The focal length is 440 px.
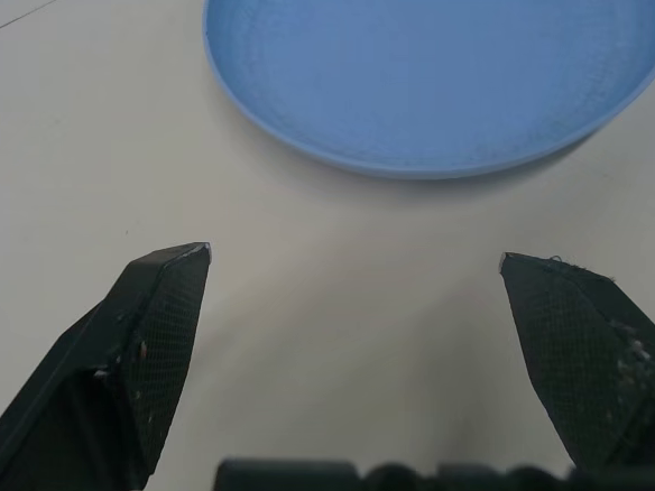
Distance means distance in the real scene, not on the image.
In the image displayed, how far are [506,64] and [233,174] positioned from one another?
128mm

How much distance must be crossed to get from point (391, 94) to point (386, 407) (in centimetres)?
12.8

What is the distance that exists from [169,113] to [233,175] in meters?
0.056

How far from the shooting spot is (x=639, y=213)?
6.23 inches

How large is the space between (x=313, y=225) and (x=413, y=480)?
0.420 feet

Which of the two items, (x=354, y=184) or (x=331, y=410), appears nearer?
(x=331, y=410)

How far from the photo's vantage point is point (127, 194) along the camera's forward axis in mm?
200

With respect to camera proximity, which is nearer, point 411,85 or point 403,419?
point 403,419

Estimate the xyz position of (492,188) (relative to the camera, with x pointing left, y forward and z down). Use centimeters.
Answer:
(-6.4, 17.0, -2.2)

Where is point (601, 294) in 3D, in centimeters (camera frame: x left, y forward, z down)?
(-4.6, 7.4, 0.8)

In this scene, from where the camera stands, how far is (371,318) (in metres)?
0.155

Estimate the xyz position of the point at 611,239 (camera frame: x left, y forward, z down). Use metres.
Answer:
(-0.101, 0.156, -0.002)

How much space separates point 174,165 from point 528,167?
0.499ft

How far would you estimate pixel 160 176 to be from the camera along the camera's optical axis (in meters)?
0.200

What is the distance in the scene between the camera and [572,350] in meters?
0.076

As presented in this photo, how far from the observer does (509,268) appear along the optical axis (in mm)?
101

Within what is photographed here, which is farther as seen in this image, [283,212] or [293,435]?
[283,212]

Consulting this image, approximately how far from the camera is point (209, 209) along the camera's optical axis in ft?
0.613

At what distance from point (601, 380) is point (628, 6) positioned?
194 millimetres

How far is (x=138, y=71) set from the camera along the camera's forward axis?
0.769ft

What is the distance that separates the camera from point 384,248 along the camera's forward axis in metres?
0.166
